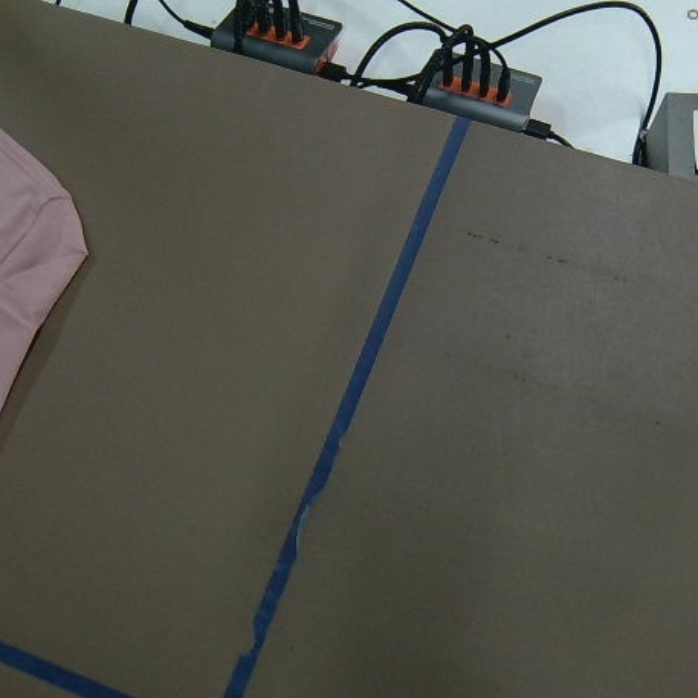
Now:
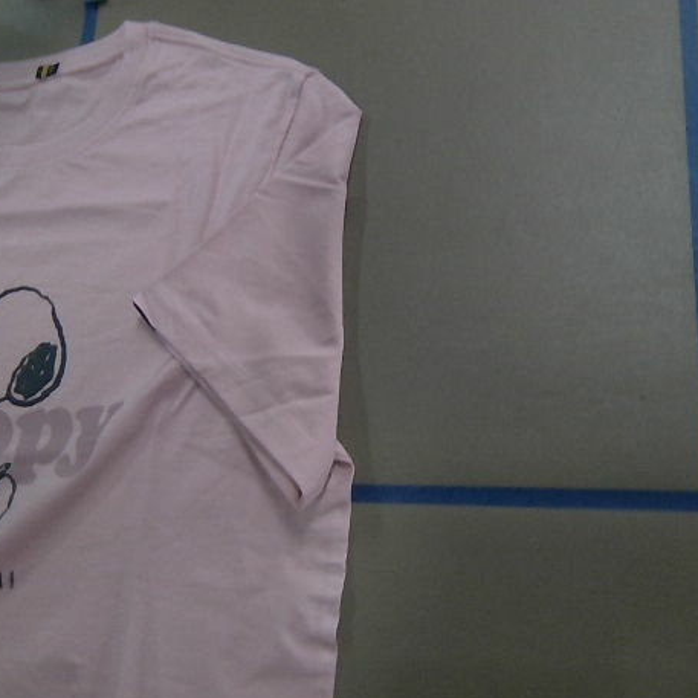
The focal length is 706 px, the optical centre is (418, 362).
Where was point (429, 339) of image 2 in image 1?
[49, 500]
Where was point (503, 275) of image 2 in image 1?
[136, 463]
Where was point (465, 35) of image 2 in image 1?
[207, 214]
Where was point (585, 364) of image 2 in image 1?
[165, 575]
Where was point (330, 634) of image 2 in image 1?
out of view
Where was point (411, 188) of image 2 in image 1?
[97, 347]
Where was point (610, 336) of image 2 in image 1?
[196, 557]
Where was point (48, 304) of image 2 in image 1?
out of view
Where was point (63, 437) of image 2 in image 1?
out of view
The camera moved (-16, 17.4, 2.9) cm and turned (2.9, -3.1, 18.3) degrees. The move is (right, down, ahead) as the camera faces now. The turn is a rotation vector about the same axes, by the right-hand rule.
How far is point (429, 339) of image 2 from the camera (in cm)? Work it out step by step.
Match in image 1: (49, 500)
Lens distortion: small
Without the rotation = (49, 500) rotated by (-2.9, 3.1, -18.3) degrees = (157, 636)
Disparity in y = 636 - 339 = 297 px
Pixels from centre = 636 - 362 = 274 px
Depth = (focal length * move down - pixels from centre * move ahead) / disparity = (706 * 17.4 - 274 * 2.9) / 297 = (12284.4 - 794.6) / 297 = 11489.8 / 297 = 38.7 cm
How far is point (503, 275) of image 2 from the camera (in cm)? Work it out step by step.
Match in image 1: (136, 463)
Lens distortion: small
Without the rotation = (136, 463) rotated by (-2.9, 3.1, -18.3) degrees = (227, 574)
Disparity in y = 574 - 275 = 299 px
Pixels from centre = 574 - 362 = 212 px
Depth = (focal length * move down - pixels from centre * move ahead) / disparity = (706 * 17.4 - 212 * 2.9) / 299 = (12284.4 - 614.8) / 299 = 11669.6 / 299 = 39.0 cm
